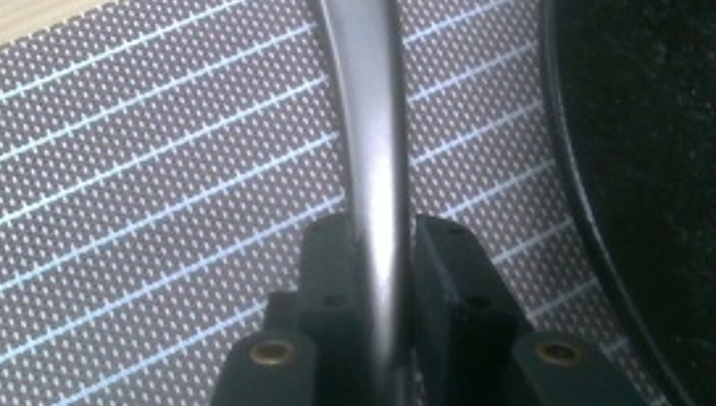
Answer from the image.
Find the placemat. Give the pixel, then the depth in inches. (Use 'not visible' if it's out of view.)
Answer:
(38, 238), 4.3 in
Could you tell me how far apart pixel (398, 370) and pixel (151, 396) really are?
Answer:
1.9 in
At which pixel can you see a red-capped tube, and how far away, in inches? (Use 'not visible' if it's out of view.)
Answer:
not visible
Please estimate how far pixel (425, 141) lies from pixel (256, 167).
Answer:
1.4 in
